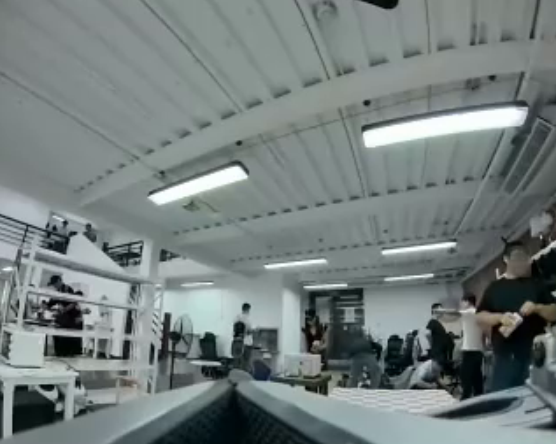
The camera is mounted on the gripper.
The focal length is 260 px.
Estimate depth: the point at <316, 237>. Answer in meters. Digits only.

5.00

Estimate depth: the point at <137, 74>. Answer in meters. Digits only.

1.73

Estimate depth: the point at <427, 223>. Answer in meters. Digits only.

4.50

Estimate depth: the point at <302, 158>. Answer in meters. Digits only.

2.90

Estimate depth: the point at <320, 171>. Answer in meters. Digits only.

3.12

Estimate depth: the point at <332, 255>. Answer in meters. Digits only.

5.44

